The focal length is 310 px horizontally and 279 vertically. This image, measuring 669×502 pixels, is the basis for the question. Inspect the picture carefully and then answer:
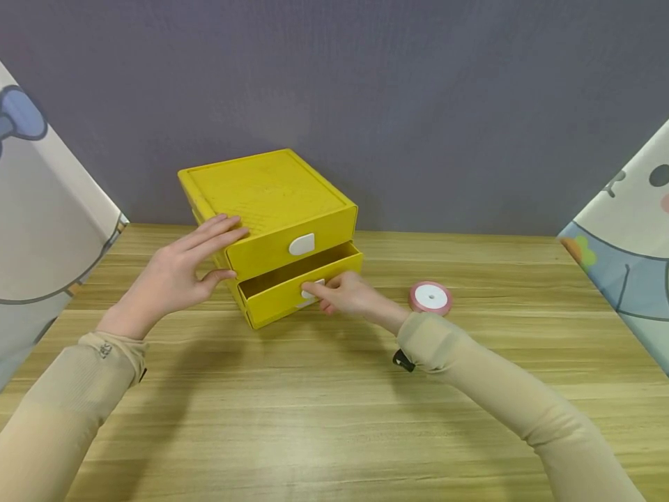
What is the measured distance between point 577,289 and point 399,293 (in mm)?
379

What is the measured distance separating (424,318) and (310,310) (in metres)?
0.26

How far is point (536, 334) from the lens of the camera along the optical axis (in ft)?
1.75

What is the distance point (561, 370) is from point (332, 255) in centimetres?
42.9

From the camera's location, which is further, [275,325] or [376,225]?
[376,225]

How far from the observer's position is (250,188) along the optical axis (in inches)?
18.14

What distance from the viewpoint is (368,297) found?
1.290 ft

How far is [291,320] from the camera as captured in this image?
54.9cm

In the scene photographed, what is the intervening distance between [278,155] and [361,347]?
1.234 feet

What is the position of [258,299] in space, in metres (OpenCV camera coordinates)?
(-0.099, 0.070, 0.419)

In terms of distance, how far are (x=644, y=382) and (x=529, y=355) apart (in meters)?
0.18

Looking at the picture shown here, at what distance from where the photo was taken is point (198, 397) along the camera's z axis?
45.3cm

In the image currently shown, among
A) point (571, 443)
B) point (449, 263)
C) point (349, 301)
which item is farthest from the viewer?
point (449, 263)

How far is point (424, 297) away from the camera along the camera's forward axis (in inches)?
22.34

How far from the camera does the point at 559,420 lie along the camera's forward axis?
275mm

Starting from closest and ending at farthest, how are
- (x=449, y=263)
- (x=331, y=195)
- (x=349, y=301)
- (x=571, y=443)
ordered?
(x=571, y=443)
(x=349, y=301)
(x=331, y=195)
(x=449, y=263)

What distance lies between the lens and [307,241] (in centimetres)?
42.3

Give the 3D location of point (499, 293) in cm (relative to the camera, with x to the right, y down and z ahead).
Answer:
(32.7, 9.3, 59.9)

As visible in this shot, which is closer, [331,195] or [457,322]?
[331,195]

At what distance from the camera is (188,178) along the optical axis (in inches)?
18.45

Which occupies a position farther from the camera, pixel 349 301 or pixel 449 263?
pixel 449 263

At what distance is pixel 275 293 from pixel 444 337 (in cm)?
22.4

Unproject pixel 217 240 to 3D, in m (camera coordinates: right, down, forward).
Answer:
(-0.129, -0.012, 0.361)
